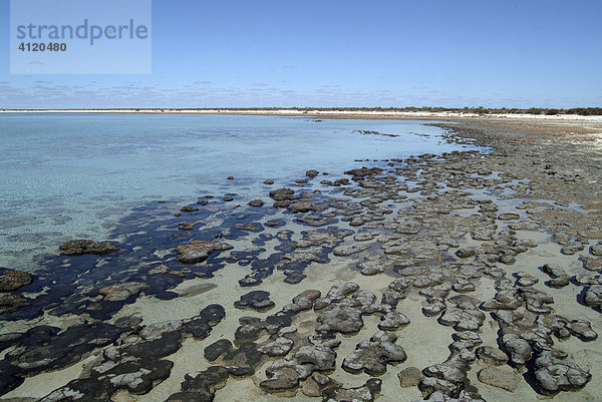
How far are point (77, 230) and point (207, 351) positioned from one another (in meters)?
6.75

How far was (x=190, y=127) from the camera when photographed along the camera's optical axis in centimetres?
6159

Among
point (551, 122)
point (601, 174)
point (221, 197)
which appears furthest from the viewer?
point (551, 122)

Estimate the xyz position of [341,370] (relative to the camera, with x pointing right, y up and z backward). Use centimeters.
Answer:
(49, -203, -432)

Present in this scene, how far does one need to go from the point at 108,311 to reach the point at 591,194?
49.8 feet

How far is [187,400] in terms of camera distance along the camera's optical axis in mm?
3834

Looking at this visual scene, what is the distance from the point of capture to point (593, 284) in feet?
20.4

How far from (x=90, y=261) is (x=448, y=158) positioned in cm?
2165

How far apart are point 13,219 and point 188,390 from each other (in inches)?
379

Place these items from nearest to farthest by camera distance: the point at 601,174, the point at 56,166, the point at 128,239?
1. the point at 128,239
2. the point at 601,174
3. the point at 56,166

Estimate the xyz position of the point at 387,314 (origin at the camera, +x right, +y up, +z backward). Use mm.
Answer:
(1317, -1720, -5461)

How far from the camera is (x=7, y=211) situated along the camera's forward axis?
444 inches

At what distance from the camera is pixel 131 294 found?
612 cm

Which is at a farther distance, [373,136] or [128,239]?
[373,136]

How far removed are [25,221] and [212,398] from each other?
9.41 metres

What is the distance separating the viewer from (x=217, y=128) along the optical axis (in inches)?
2343

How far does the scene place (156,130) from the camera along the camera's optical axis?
53.4 metres

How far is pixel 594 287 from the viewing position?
238 inches

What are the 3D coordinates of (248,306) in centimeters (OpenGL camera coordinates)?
(-85, -169, -578)

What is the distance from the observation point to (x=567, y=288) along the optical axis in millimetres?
6199

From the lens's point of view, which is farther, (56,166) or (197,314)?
(56,166)

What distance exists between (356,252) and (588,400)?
4670 mm

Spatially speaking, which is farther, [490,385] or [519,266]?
[519,266]
